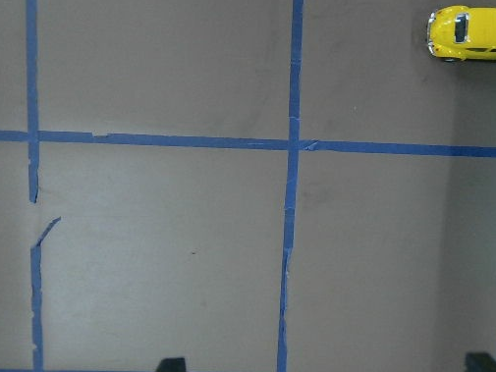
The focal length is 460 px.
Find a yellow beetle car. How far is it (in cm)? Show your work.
Position in the image: (462, 32)
Edge pixels: (485, 59), (486, 8)
Apparent size = sqrt((486 - 485)^2 + (59 - 8)^2) = 51 px
Physical size ≈ 4.3 cm
Depth = focal length * physical size / apparent size = 460 * 4.3 / 51 = 38.8 cm
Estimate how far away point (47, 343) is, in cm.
46.1
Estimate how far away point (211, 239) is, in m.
0.454
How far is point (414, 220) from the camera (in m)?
0.460
